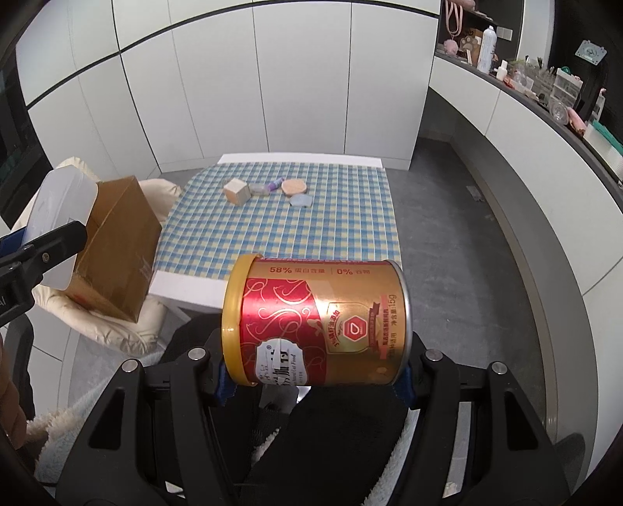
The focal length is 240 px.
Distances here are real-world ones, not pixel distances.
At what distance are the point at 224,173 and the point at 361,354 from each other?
743 mm

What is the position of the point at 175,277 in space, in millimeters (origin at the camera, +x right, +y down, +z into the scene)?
(-309, 72, 475)

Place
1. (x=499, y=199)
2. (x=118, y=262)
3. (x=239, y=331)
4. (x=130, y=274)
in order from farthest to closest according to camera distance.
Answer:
(x=499, y=199), (x=130, y=274), (x=118, y=262), (x=239, y=331)

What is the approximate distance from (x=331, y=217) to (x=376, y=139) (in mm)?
988

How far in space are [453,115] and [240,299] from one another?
7.320 ft

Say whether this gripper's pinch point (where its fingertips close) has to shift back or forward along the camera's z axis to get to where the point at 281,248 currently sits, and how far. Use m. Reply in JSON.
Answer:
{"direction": "forward", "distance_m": 0.393}

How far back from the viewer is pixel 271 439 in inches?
11.34

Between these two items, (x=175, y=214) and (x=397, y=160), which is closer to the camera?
(x=175, y=214)

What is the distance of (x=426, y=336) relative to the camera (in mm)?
821

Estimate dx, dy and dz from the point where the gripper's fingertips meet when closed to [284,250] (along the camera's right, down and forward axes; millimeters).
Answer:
(-61, -25, 388)

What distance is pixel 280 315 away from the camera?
0.242 feet

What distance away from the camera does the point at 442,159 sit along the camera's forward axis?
1.578 m

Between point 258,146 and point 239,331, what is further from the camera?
point 258,146

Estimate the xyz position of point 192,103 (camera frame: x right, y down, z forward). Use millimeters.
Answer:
(-723, -851, 1125)

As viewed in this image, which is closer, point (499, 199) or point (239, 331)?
point (239, 331)

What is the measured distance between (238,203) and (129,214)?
284 millimetres

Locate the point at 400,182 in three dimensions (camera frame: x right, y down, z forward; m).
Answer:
(0.544, -0.391, 1.384)

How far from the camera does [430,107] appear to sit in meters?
1.560

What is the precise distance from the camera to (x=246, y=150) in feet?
4.638

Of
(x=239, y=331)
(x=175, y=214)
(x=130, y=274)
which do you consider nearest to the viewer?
(x=239, y=331)

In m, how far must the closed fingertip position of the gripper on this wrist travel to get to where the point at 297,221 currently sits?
0.450

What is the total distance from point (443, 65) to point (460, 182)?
872mm

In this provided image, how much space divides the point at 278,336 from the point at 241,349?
0.045 feet

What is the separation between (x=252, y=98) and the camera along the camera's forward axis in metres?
1.128

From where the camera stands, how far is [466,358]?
0.744m

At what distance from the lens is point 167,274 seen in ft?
1.571

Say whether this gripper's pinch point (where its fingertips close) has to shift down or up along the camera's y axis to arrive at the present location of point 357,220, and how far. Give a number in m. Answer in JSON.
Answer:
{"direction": "up", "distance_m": 0.098}
